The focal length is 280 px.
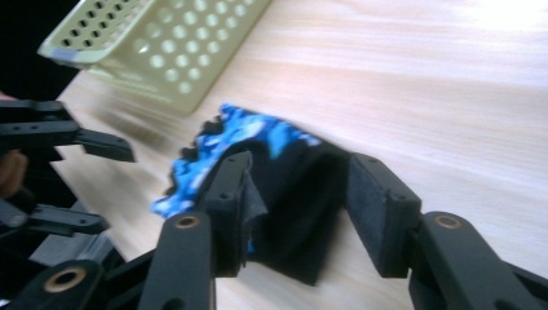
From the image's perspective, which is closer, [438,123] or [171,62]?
[438,123]

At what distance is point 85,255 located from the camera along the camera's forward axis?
4.265 ft

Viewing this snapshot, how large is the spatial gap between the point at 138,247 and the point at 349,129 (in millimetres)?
170

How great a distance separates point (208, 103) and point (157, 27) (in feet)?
0.234

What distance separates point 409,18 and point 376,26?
0.021m

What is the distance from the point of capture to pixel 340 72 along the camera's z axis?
7.59 inches

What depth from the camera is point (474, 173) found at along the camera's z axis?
125 millimetres

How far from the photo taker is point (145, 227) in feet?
0.694

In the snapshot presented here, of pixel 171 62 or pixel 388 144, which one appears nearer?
pixel 388 144

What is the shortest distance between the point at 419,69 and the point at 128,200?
0.239 meters

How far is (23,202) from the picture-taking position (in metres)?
0.234

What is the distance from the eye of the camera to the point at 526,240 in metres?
0.106

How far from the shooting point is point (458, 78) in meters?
0.151

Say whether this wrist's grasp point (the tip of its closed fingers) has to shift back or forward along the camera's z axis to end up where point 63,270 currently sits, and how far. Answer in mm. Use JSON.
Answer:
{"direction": "back", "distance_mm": 58}

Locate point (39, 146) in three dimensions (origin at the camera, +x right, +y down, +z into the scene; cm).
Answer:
(-17.4, -0.6, 20.7)

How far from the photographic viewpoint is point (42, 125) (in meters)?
0.203

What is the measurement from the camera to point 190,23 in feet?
0.728

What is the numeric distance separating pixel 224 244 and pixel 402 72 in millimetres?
152

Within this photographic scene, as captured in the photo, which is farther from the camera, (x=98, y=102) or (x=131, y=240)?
(x=98, y=102)

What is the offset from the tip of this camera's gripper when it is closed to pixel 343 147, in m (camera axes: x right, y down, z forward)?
(0.032, -0.011, 0.051)

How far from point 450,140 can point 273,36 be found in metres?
0.175

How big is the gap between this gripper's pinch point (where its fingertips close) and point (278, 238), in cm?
3.3

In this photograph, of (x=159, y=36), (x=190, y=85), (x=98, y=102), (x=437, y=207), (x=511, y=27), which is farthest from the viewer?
(x=98, y=102)

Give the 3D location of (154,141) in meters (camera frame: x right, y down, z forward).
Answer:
(-0.111, -0.013, 0.262)

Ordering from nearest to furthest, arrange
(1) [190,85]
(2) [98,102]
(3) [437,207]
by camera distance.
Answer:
(3) [437,207]
(1) [190,85]
(2) [98,102]

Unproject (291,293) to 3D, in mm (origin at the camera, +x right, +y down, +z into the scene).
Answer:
(9, 68, 137)

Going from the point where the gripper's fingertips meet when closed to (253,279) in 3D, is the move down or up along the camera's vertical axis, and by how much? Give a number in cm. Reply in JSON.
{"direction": "down", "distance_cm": 6.1}
